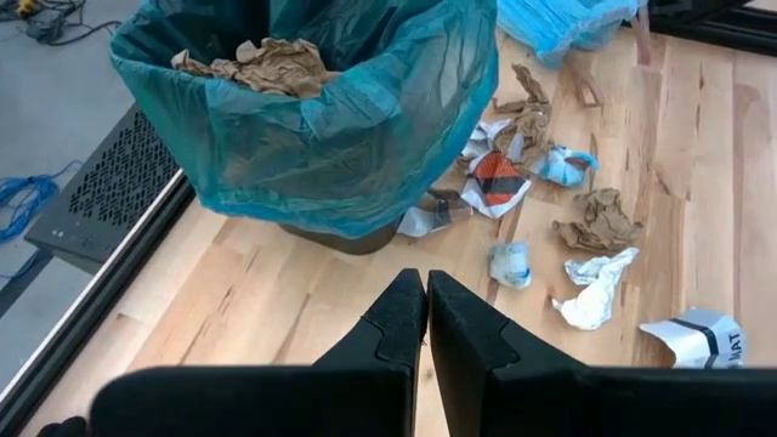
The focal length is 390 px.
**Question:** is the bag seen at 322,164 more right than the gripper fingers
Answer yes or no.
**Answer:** No

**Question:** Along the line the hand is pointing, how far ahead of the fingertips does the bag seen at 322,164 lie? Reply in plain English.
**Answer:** Along where the gripper points, the separation between its tips and the bag seen at 322,164 is 4.8 in.

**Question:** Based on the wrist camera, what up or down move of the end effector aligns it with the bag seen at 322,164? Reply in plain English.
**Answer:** In the eye-in-hand camera, the up/down gap between the gripper's aim and the bag seen at 322,164 is 0.4 in up.

